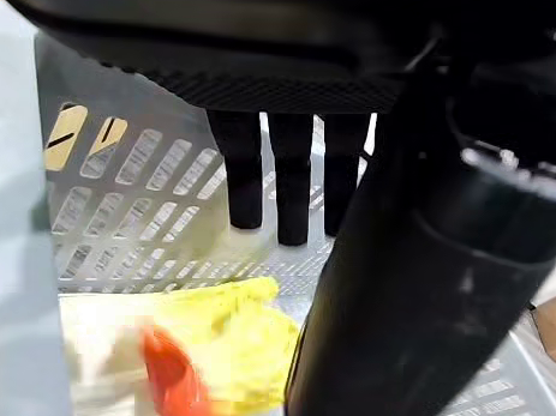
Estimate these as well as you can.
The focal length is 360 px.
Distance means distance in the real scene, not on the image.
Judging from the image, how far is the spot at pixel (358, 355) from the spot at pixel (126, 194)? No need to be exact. about 173 mm
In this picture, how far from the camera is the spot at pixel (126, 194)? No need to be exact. about 207 mm
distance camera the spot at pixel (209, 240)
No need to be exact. about 254 mm
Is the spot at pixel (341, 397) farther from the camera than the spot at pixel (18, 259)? no
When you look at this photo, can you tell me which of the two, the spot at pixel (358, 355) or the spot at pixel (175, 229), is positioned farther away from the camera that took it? the spot at pixel (175, 229)
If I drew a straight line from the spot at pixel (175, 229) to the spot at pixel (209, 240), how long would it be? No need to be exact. about 25 mm
